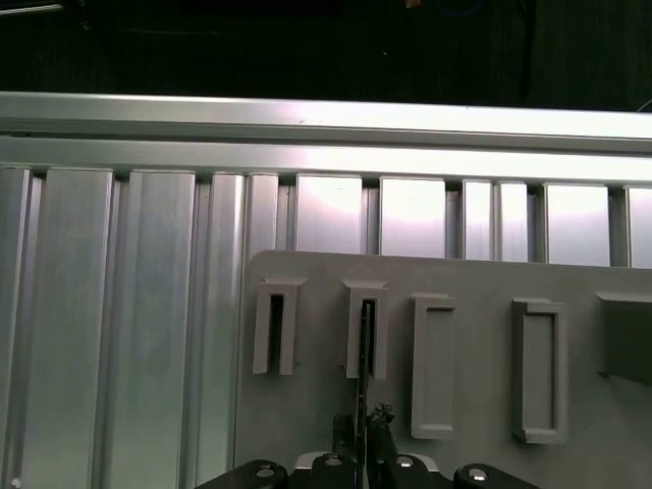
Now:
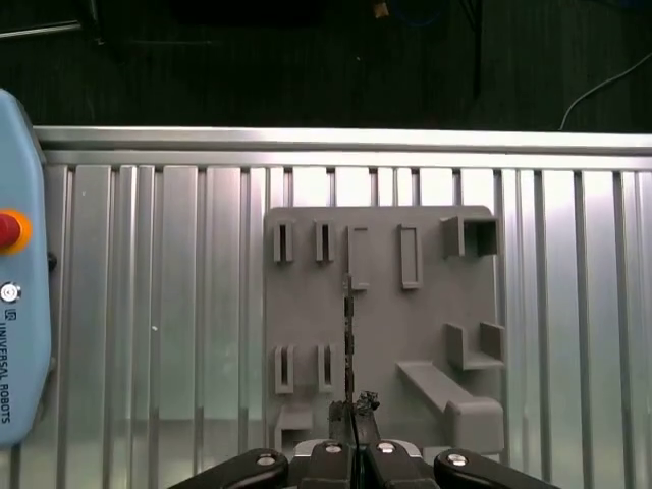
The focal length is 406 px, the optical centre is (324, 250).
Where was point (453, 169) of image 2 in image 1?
[611, 186]
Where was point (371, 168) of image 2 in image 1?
[449, 181]
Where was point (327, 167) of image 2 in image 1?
[364, 177]
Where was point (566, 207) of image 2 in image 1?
out of view
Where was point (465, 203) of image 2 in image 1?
[633, 253]
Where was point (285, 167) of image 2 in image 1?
[283, 175]
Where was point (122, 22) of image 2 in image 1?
[116, 9]
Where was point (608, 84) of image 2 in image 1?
out of view
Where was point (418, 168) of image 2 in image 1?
[540, 183]
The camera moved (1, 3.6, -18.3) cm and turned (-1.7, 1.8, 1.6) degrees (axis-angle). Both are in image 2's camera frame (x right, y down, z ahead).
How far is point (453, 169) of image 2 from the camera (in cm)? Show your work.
Same point in image 1: (611, 186)
Lens distortion: small
Corrected for the turn = (611, 186) rotated by (1.7, -1.8, -1.6) degrees = (592, 167)
Shift in x = 592 − 453 = 139 px
Pixels from centre = 592 − 324 = 268 px
Depth = (focal length × move right − pixels from centre × move ahead) ÷ shift = (406 × 1 − 268 × (-18.3)) ÷ 139 = (406 − (-4904.4)) ÷ 139 = 5310.4 ÷ 139 = 38.2 cm
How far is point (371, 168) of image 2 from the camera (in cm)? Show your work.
Same point in image 1: (449, 181)
Lens distortion: small
Corrected for the turn = (449, 181) rotated by (1.7, -1.8, -1.6) degrees = (434, 166)
Shift in x = 434 − 371 = 63 px
Pixels from centre = 434 − 324 = 110 px
Depth = (focal length × move right − pixels from centre × move ahead) ÷ shift = (406 × 1 − 110 × (-18.3)) ÷ 63 = (406 − (-2013)) ÷ 63 = 2419 ÷ 63 = 38.4 cm
